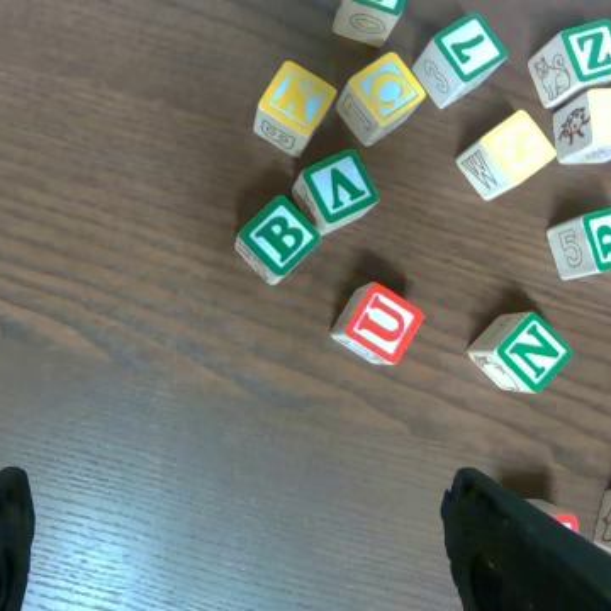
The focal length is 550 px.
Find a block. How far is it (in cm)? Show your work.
Location: (296, 100)
Edges: (271, 141), (313, 75)
Size in the image = √((313 - 271)² + (141 - 75)²) = 78 px
Physical size ≈ 3.8 cm
Distance from the camera = focal length · physical size / size in the image = 550 · 3.8 / 78 = 26.8 cm
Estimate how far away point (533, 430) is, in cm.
29.5
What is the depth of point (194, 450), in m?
0.284
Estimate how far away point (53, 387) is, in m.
0.283
